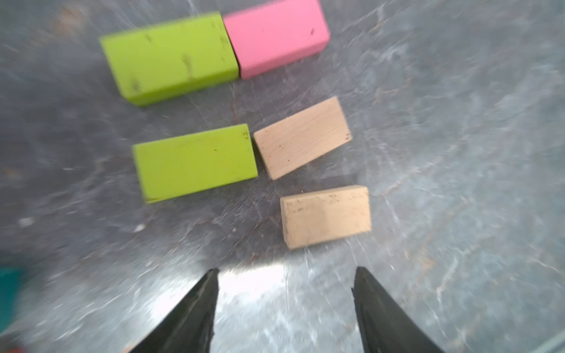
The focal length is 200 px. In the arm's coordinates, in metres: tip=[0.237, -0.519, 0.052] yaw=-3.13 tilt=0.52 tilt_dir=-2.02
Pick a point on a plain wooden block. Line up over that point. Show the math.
Plain wooden block: at (299, 138)
Where the gripper would land: (269, 250)
Error right in the picture ≈ 0.015 m
Error up in the picture ≈ 0.069 m
Picture right, in the arm's axes = (cos(yaw), sin(yaw)) = (cos(-3.13), sin(-3.13)) = (-1.000, -0.012)
Picture up, in the arm's axes = (-sin(yaw), cos(yaw)) = (0.012, -1.000)
Move = error right × picture right + error up × picture up = 0.015 × (-1.000, -0.012) + 0.069 × (0.012, -1.000) = (-0.014, -0.069) m
New position = tip + move = (0.237, -0.519) + (-0.014, -0.069) = (0.223, -0.588) m
Length of the move = √((-0.014)² + (-0.069)²) = 0.070 m
Lined up already (within 0.02 m)? 0.070 ≥ 0.02, so no
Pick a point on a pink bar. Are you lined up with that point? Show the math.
Pink bar: at (277, 32)
Where the gripper would land: (269, 250)
Error right in the picture ≈ 0.001 m
Error up in the picture ≈ 0.127 m
Picture right, in the arm's axes = (cos(yaw), sin(yaw)) = (cos(-3.13), sin(-3.13)) = (-1.000, -0.012)
Picture up, in the arm's axes = (-sin(yaw), cos(yaw)) = (0.012, -1.000)
Move = error right × picture right + error up × picture up = 0.001 × (-1.000, -0.012) + 0.127 × (0.012, -1.000) = (0.001, -0.127) m
New position = tip + move = (0.237, -0.519) + (0.001, -0.127) = (0.238, -0.646) m
Length of the move = √(0.001² + (-0.127)²) = 0.127 m
Lined up (within 0.02 m)? 0.127 ≥ 0.02, so no
